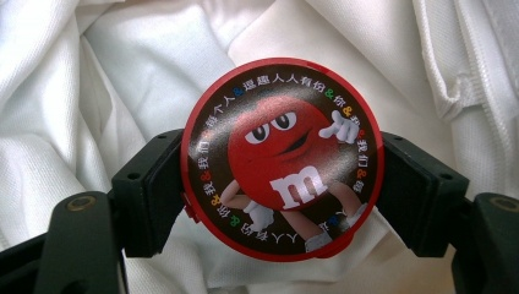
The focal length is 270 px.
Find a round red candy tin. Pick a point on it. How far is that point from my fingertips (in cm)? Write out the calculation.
Where the fingertips would meet: pixel (283, 151), depth ≈ 11.2 cm
Round red candy tin: pixel (282, 153), depth ≈ 8.0 cm
Ahead = object depth − fingertip depth = 8.0 − 11.2 = -3.2 cm
Right of the fingertips ≈ -0.3 cm
Down from the fingertips ≈ 0.0 cm
Total distance = √(ahead² + right² + down²) = √((-3.2)² + (-0.3)² + 0.0²) = 3.2 cm
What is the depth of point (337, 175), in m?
0.080
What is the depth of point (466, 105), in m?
0.096
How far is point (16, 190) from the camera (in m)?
0.111
